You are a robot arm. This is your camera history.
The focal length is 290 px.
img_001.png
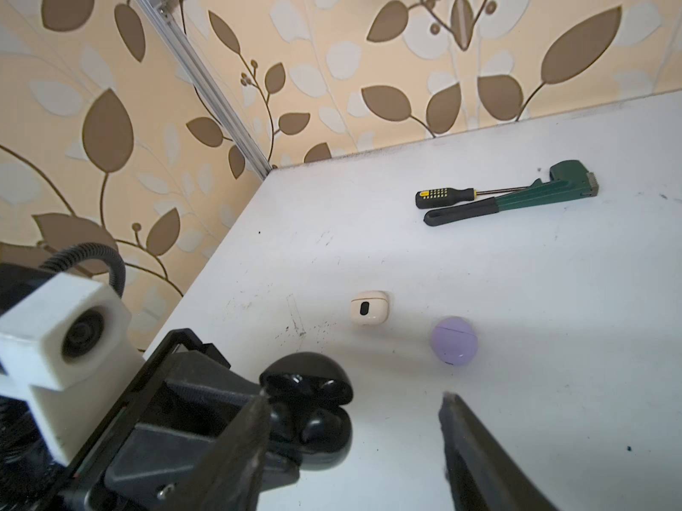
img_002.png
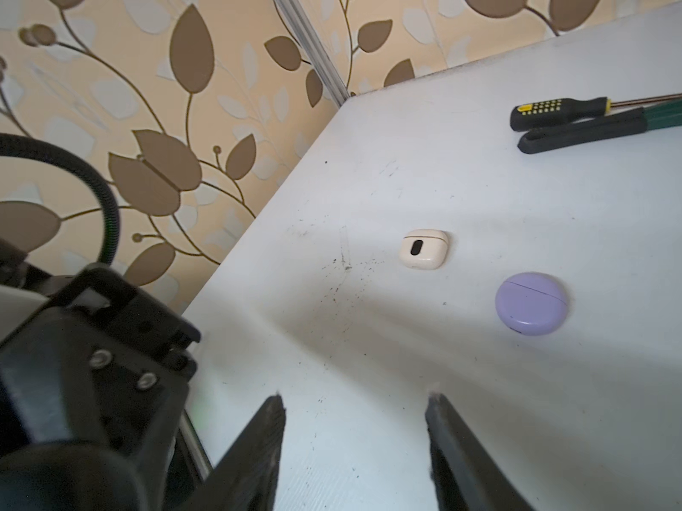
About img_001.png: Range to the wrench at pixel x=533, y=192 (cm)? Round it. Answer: 39 cm
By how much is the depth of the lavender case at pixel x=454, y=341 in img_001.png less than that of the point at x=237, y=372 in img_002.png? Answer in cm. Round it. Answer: 9 cm
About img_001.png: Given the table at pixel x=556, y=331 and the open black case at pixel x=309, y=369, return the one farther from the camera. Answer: the table
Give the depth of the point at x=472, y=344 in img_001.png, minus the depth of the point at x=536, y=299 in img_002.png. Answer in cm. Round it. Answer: 9 cm
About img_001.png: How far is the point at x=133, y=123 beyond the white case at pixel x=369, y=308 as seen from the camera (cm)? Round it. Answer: 23 cm
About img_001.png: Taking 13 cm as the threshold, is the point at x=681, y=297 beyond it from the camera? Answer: yes
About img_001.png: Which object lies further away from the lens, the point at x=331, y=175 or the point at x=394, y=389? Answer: the point at x=331, y=175
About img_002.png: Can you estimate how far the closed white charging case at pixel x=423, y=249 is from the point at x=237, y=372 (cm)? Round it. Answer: 29 cm
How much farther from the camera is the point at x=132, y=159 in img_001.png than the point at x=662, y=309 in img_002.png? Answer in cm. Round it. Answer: 43 cm
